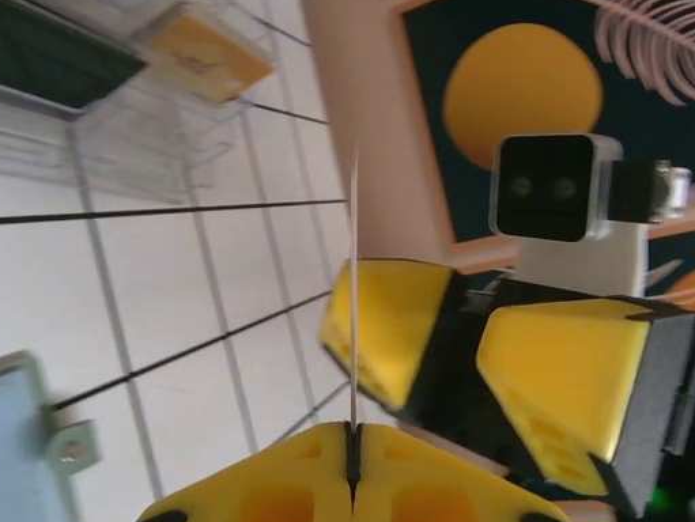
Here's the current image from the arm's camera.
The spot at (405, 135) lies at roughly 70.6 centimeters from the camera.
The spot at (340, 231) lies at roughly 65.0 centimeters from the camera.
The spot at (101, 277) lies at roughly 31.9 centimeters from the camera.
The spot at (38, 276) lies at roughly 28.3 centimeters from the camera.
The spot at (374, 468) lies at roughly 7.4 centimeters from the camera.
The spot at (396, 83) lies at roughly 70.4 centimeters from the camera.
